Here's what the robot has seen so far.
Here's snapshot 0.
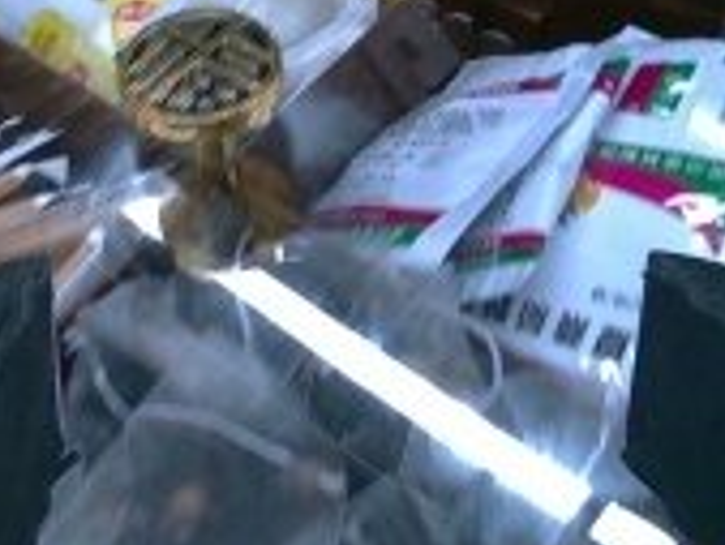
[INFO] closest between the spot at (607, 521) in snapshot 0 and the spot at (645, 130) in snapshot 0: The spot at (607, 521) in snapshot 0
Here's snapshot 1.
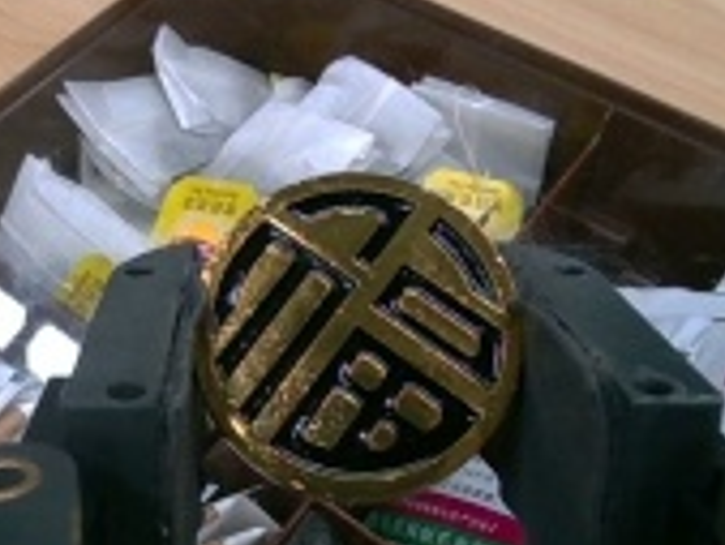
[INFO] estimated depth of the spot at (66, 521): 6.1cm
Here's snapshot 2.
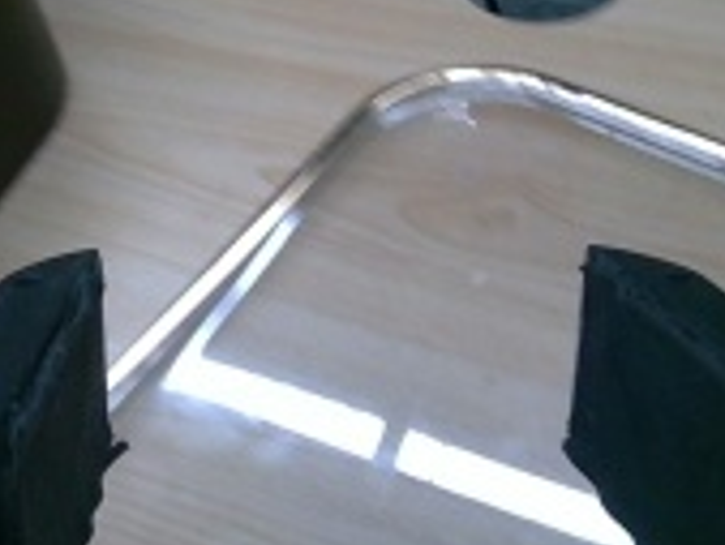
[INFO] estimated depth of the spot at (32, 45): 24.2cm
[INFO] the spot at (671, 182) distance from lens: 23.5cm
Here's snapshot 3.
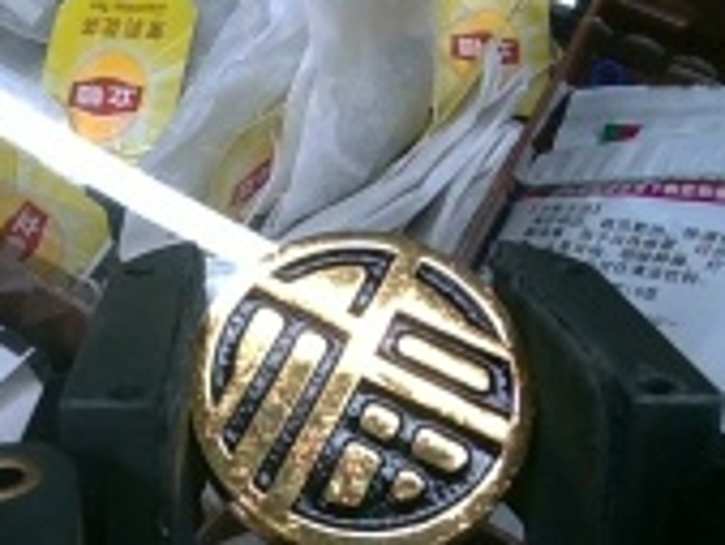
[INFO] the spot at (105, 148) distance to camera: 14.8cm
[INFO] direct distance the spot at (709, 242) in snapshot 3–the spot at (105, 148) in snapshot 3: 9.7cm
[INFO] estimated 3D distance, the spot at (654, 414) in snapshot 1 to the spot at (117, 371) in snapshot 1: 4.2cm
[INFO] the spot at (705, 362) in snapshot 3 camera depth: 14.0cm
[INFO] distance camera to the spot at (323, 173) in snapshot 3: 14.6cm
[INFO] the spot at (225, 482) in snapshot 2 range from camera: 19.5cm
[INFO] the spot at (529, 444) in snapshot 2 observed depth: 19.7cm
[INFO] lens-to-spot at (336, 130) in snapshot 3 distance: 14.8cm
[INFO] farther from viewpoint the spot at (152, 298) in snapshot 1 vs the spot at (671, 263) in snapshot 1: The spot at (671, 263) in snapshot 1
